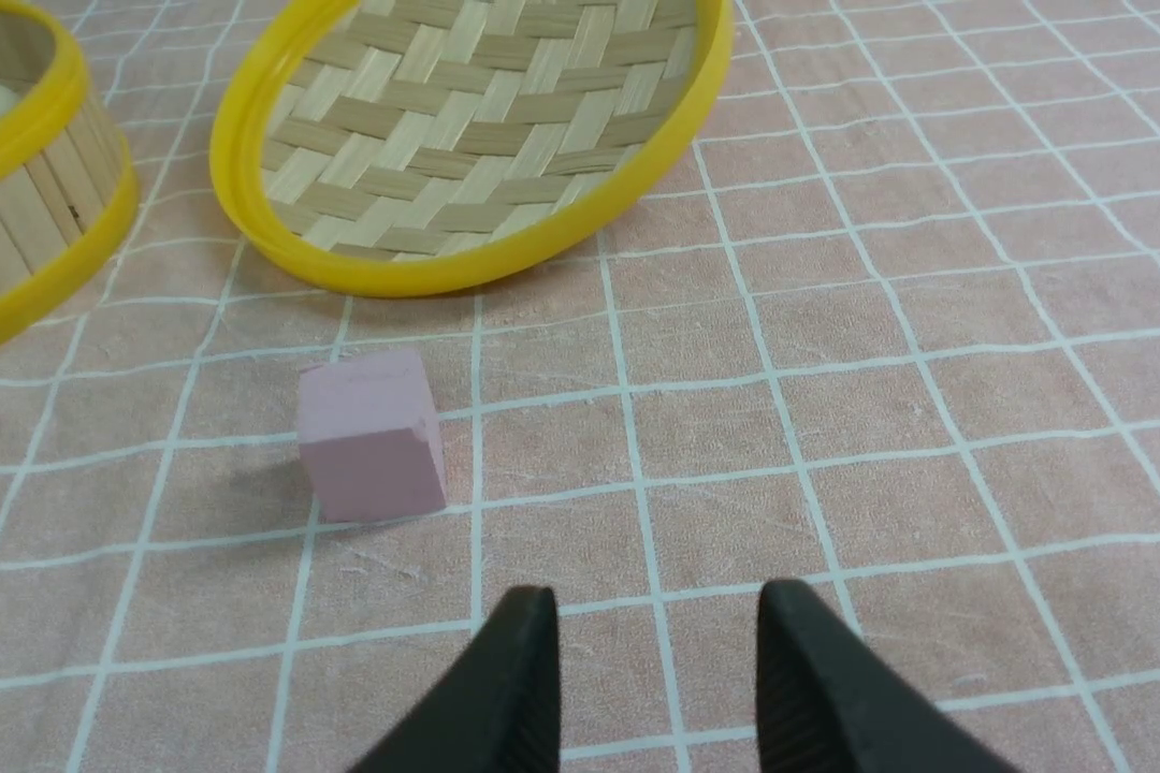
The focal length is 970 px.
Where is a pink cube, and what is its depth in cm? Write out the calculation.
Location: (365, 404)
Edge pixels: (357, 359), (382, 520)
Span in pixels = √((382 − 357)² + (520 − 359)²) = 163 px
Physical span ≈ 4.7 cm
Depth = focal length × physical span / span in pixels = 970 × 4.7 / 163 = 28.0 cm
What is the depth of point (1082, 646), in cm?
23.6
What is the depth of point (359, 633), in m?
0.254
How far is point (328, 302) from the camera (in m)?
0.362
